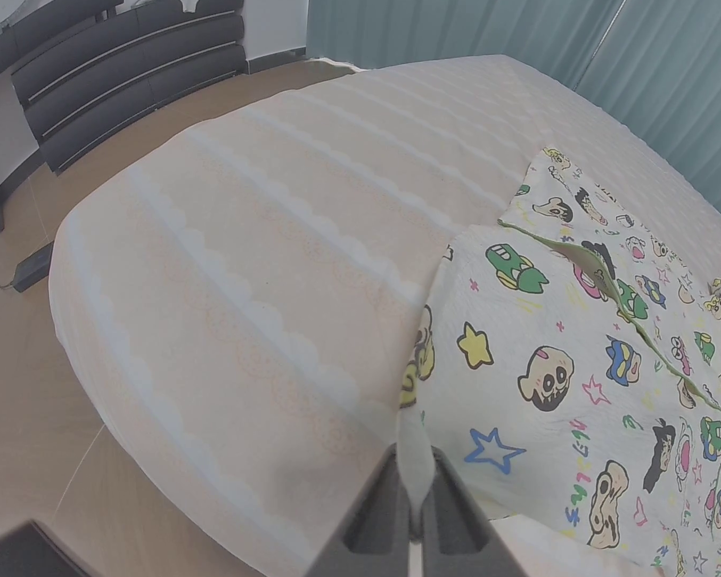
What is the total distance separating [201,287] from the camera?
17.1 centimetres

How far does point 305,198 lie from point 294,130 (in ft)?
0.407

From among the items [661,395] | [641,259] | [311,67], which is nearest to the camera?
[661,395]

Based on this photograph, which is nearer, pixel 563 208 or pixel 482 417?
pixel 482 417

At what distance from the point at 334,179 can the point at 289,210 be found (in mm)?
54

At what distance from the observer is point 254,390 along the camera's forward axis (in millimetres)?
140

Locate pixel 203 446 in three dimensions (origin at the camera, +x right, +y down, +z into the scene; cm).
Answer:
(-8.4, 7.9, 12.4)

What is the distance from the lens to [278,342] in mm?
156

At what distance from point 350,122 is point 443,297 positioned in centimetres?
26.9

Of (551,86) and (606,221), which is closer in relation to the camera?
(606,221)

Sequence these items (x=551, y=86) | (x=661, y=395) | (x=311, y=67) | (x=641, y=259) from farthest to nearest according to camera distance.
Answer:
1. (x=311, y=67)
2. (x=551, y=86)
3. (x=641, y=259)
4. (x=661, y=395)

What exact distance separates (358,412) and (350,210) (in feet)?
0.498

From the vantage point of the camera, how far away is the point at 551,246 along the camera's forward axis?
0.203m

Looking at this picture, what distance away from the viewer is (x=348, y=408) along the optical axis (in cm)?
13.9

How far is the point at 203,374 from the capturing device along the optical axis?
142mm

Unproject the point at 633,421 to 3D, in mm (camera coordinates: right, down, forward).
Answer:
(172, 86, 111)

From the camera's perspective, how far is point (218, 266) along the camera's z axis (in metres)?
0.181

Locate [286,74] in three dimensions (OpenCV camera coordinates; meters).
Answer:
(-0.524, -1.365, 1.537)

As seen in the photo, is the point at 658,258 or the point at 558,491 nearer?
the point at 558,491

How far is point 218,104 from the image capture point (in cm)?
124.5

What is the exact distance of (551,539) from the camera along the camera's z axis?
9.7cm

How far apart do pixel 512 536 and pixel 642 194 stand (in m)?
0.629

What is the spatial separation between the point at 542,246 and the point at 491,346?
0.120m
